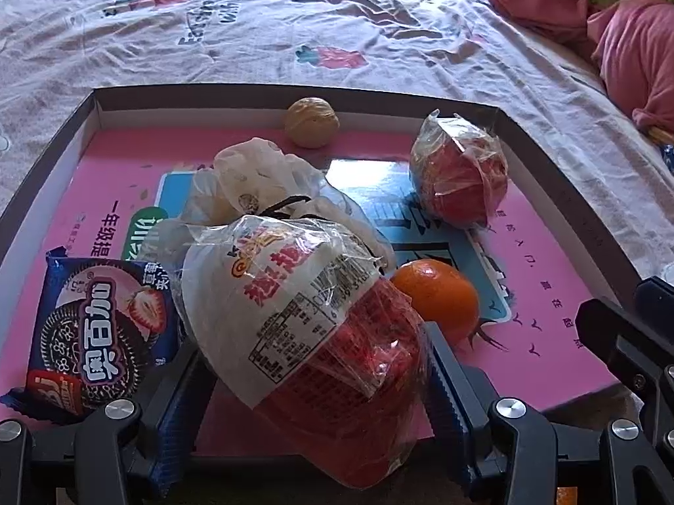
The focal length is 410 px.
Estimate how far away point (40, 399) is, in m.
0.094
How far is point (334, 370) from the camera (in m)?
0.081
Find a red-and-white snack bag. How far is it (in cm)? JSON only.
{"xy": [319, 319], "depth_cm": 8.4}
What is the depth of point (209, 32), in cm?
38.3
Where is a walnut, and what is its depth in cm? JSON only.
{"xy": [312, 122], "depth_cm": 24.3}
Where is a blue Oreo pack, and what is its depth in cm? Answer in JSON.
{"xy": [96, 338], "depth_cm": 10.8}
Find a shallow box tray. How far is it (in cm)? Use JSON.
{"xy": [23, 196], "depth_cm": 15.7}
